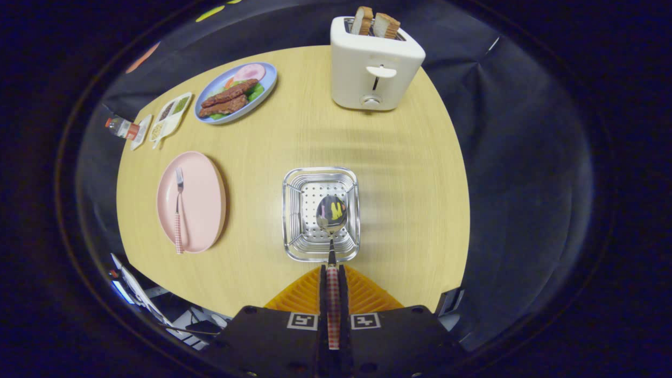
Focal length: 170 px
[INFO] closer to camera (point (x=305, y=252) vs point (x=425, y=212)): Point (x=305, y=252).
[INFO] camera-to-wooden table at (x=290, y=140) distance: 11.2 inches.
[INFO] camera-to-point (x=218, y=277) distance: 9.1 inches.
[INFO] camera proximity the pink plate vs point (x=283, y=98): The pink plate.
